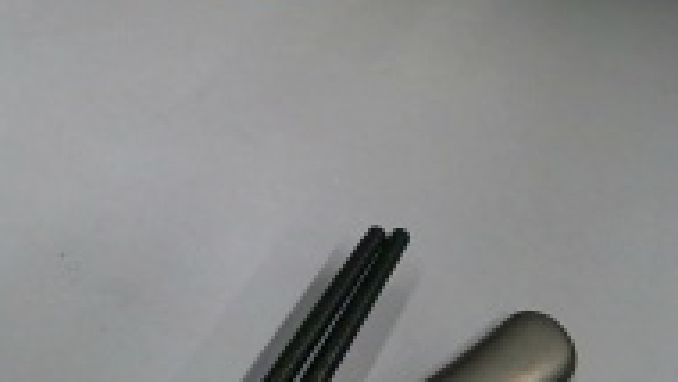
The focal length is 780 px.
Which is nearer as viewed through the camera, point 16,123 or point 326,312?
point 326,312

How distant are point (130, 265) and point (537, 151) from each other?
123mm

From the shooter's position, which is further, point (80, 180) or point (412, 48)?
point (412, 48)

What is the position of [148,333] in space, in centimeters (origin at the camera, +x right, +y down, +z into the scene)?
(-3.9, 2.9, 15.4)

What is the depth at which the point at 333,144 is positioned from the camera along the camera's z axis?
0.21 metres

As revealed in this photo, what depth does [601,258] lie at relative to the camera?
20.6 cm

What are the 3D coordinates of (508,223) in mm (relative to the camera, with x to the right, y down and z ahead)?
(43, 8, 206)

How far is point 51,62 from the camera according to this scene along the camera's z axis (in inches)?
7.94

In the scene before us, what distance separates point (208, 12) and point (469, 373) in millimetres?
134

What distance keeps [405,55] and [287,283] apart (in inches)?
3.97

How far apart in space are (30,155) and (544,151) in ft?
0.46

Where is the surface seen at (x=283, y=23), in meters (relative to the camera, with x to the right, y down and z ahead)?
(-0.018, -0.052, 0.241)

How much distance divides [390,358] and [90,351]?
0.206 ft

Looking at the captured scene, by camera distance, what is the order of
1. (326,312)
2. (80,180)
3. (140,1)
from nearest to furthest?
(326,312) → (80,180) → (140,1)

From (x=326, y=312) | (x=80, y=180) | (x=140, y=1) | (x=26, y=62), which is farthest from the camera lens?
(x=140, y=1)

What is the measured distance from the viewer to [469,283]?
7.38 inches

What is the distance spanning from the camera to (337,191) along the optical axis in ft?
0.65

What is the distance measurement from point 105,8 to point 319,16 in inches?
2.64

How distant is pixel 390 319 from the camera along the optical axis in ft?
0.57

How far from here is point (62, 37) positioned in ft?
0.69

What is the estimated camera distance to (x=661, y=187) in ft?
0.77

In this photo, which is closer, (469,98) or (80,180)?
(80,180)

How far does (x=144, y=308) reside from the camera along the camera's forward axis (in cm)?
15.8
